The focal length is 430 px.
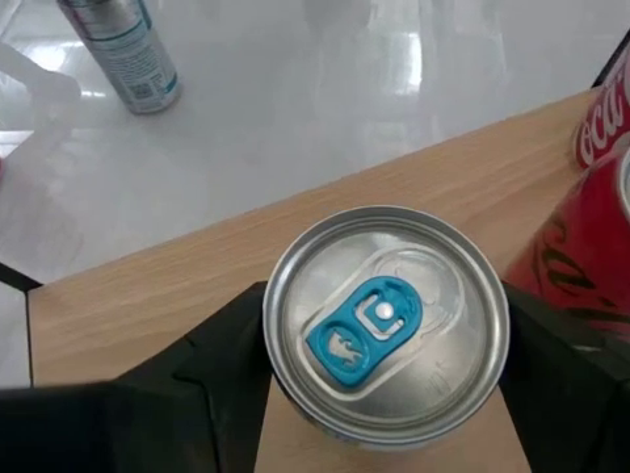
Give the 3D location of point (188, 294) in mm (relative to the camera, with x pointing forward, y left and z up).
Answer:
(242, 70, -32)

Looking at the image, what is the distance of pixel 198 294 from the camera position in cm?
24.2

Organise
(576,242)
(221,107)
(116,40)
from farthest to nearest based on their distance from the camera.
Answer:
(221,107) > (116,40) > (576,242)

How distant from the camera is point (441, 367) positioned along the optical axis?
0.275 ft

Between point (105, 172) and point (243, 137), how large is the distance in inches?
4.42

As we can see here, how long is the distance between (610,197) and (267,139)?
0.890 feet

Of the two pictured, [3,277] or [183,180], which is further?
[183,180]

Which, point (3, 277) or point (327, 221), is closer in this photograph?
point (327, 221)

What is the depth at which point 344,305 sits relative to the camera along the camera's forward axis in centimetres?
8.9

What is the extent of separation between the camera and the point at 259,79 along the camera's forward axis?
38.6cm

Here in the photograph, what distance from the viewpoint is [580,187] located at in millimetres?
139

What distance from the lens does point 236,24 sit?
16.68 inches

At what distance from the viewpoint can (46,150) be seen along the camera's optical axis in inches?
14.38

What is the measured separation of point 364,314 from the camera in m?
0.09

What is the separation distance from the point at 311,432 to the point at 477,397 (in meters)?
0.14

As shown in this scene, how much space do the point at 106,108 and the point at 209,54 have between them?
104mm

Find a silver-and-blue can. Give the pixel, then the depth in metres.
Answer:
(383, 327), 0.087 metres

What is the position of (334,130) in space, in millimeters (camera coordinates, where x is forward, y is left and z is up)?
(351, -16, 86)
